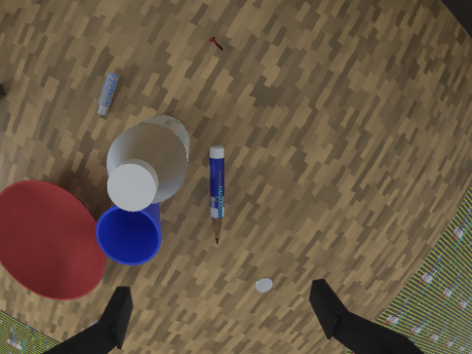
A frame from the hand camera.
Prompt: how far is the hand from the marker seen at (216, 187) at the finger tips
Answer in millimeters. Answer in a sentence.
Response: The fingertips are 233mm from the marker seen at (216, 187).

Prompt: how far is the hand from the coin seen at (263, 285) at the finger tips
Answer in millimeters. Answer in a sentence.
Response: The fingertips are 317mm from the coin seen at (263, 285).

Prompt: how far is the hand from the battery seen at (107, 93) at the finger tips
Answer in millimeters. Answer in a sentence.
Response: The fingertips are 274mm from the battery seen at (107, 93).

